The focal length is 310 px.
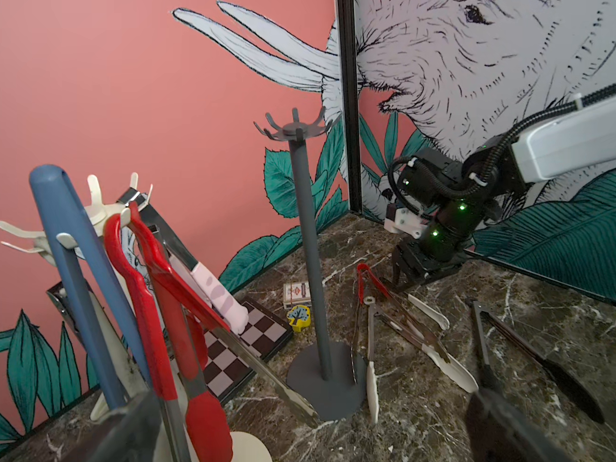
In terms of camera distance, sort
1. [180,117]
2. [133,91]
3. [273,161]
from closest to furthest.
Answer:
1. [133,91]
2. [180,117]
3. [273,161]

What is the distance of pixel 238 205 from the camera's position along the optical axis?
2.490 ft

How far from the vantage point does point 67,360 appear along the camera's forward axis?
58.1 cm

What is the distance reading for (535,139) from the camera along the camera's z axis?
336mm

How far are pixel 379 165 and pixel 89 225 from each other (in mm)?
851

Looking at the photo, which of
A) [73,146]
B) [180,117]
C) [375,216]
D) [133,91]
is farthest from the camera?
[375,216]

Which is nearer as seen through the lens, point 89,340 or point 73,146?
point 89,340

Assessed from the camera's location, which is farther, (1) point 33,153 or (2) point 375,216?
(2) point 375,216

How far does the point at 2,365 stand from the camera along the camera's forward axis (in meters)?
0.51

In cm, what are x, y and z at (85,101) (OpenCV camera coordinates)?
(-35.7, -19.5, 50.3)

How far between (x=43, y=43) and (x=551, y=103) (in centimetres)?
85.0

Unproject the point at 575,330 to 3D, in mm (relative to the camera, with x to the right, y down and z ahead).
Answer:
(473, 164, 558)

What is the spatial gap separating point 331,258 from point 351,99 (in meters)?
0.43

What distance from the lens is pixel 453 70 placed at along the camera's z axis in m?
0.68

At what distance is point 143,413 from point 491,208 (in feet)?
1.43

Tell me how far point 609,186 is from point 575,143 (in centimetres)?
38.7

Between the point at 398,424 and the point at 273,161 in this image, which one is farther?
the point at 273,161

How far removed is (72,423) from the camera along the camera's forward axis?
0.54m

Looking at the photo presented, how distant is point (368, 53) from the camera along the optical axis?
81.0cm

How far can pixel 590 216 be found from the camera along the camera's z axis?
617mm

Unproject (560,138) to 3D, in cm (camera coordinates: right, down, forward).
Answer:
(26.0, -9.0, 32.2)

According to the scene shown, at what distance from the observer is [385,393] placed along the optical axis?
0.51m

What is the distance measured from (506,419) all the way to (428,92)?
786mm
